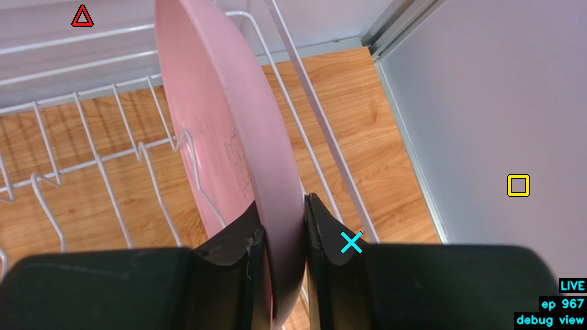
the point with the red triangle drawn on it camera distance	20.9 cm
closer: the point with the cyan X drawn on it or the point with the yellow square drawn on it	the point with the cyan X drawn on it
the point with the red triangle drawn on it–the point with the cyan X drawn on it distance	24.4 cm
